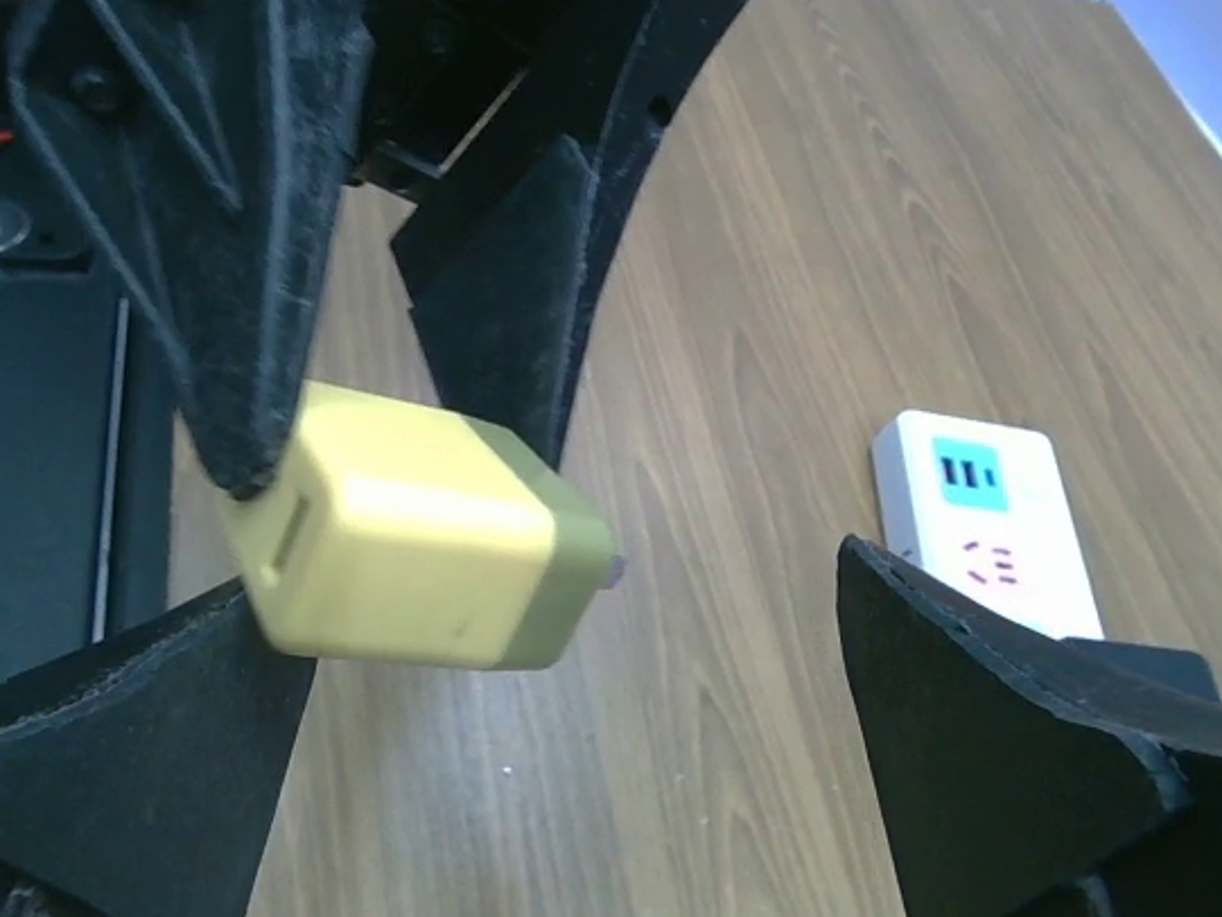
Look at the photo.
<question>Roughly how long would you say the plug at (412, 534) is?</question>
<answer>about 5.7 centimeters</answer>
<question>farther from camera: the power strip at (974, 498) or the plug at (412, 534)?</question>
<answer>the power strip</answer>
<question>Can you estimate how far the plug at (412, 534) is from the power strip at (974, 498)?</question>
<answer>about 32.0 centimeters</answer>
